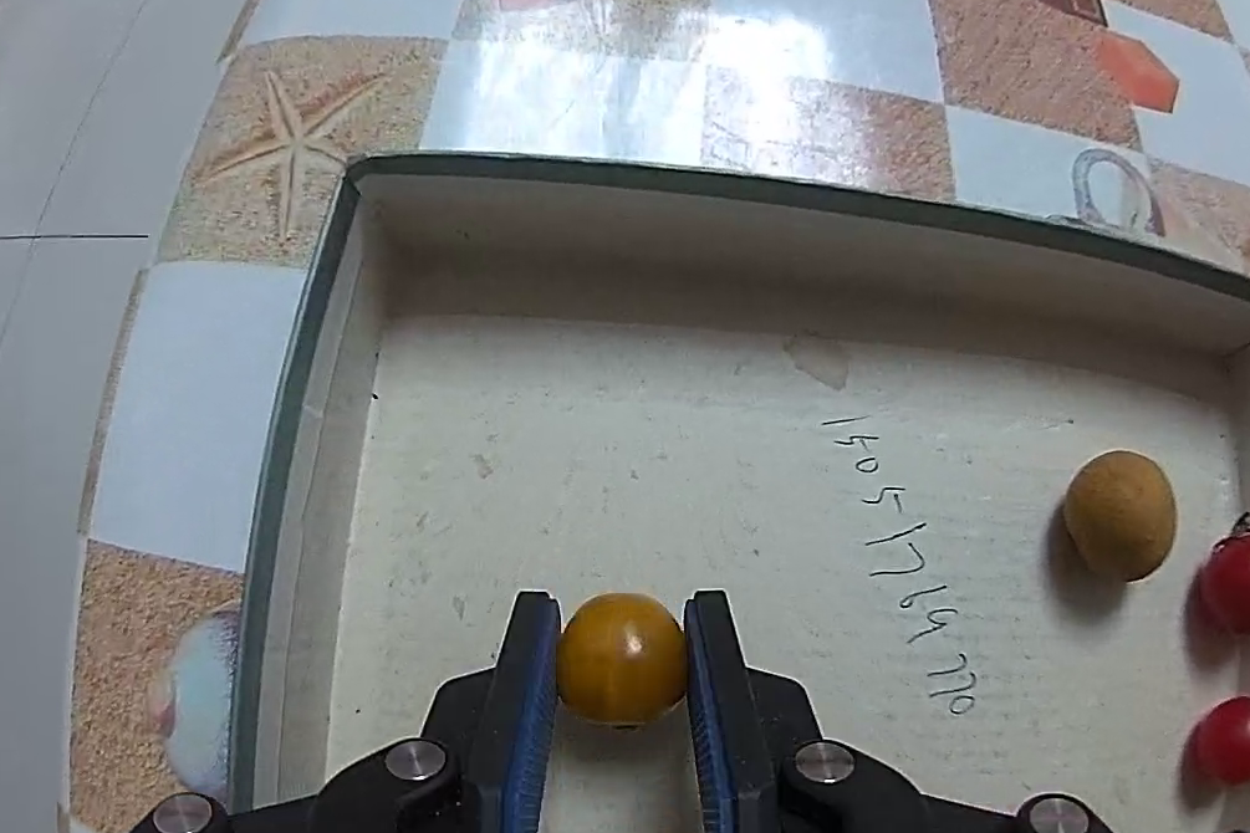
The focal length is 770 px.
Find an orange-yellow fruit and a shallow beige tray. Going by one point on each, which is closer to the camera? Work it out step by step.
Orange-yellow fruit: pixel (618, 665), depth ≈ 11.0 cm
Shallow beige tray: pixel (826, 407), depth ≈ 14.5 cm
Depths: 11.0 < 14.5
Answer: orange-yellow fruit
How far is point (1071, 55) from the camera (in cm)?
17.7
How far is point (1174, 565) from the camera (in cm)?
13.7
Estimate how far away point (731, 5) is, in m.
0.178
